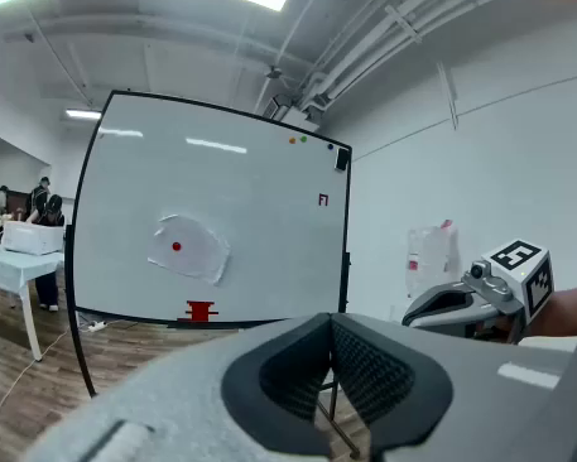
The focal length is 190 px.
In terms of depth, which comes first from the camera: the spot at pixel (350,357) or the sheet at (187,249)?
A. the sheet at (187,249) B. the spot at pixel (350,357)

B.

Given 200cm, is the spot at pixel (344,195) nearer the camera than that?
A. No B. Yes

B.

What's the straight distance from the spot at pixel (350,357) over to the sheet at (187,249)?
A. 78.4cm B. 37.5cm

A.

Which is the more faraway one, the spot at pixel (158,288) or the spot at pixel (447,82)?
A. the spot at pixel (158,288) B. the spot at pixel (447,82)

B.

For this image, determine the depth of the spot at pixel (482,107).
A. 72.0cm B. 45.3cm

A.

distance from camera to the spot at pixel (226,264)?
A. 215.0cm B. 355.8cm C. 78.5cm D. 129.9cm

C.

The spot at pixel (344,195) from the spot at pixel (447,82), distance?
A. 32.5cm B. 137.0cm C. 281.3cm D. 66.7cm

B.

